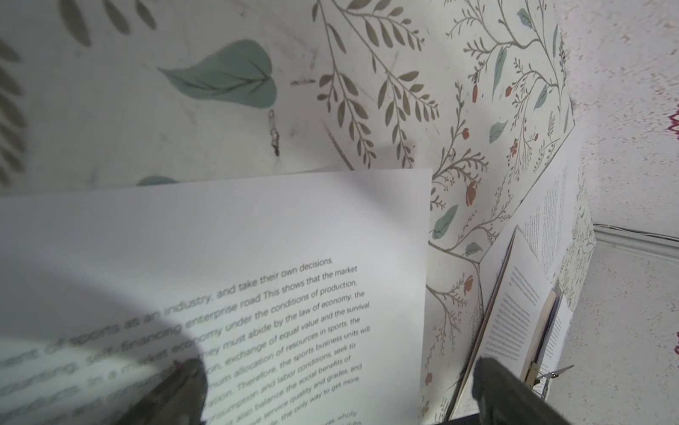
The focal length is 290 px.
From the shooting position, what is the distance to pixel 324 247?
12.6 centimetres

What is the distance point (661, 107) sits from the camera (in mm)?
348

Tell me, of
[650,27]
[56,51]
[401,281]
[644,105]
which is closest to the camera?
[56,51]

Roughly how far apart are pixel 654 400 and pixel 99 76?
0.99 m

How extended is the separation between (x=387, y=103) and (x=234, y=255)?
0.299ft

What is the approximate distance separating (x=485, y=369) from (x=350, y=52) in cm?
11.6

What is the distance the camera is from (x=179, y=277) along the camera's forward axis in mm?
90

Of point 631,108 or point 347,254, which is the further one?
point 631,108

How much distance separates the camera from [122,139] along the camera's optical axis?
2.95 inches

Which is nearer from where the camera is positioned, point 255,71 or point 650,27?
point 255,71

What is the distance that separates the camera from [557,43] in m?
0.26

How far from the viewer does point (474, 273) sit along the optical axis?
0.24 meters

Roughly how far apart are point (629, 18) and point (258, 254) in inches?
15.84

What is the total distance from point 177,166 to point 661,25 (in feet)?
1.40

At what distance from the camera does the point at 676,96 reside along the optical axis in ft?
1.07

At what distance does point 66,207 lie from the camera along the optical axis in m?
0.07

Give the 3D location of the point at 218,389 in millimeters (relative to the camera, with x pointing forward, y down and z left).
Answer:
(108, 62, 45)

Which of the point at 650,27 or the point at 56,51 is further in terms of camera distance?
the point at 650,27

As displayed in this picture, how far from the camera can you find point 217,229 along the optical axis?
9.4cm

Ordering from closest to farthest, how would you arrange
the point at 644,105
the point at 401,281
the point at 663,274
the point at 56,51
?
the point at 56,51, the point at 401,281, the point at 644,105, the point at 663,274

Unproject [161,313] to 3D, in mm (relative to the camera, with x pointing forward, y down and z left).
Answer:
(89, 29, 55)

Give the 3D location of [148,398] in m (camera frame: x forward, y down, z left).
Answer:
(0.077, 0.046, 0.051)

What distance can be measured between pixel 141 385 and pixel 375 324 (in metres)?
0.11
